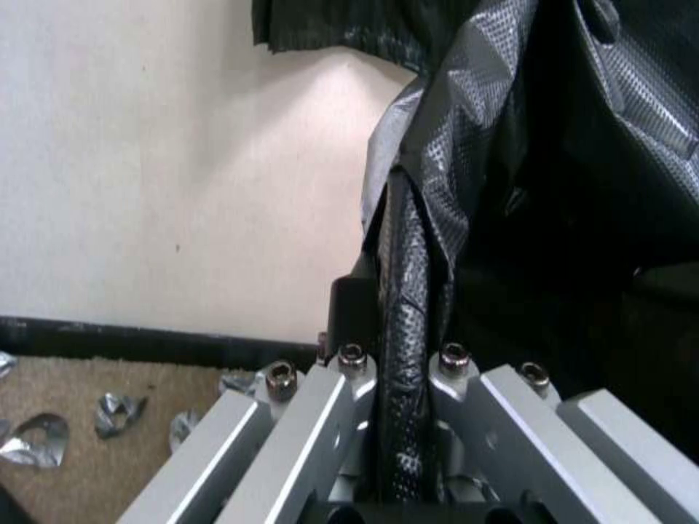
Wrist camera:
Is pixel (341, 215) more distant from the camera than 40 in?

No

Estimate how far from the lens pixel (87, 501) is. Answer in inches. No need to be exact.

I'd say 15 in.

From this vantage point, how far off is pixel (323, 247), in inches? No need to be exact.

Roughly 18 in.

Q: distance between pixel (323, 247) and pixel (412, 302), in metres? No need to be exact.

Somewhere around 0.35 m.

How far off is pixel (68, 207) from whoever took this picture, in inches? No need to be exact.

It's 15 in away.

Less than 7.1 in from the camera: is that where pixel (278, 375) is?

Yes

